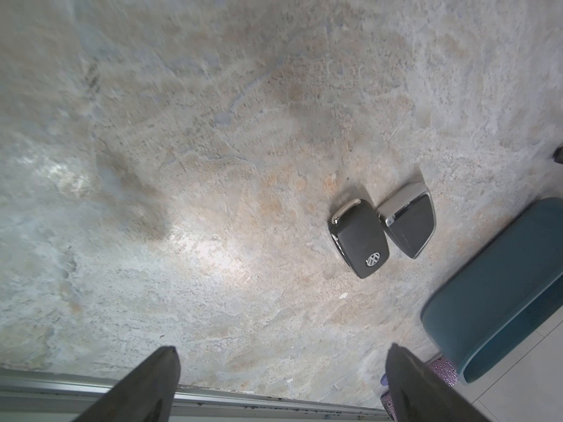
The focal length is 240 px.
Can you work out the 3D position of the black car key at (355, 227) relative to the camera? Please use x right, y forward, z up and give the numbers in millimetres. (46, 154, -4)
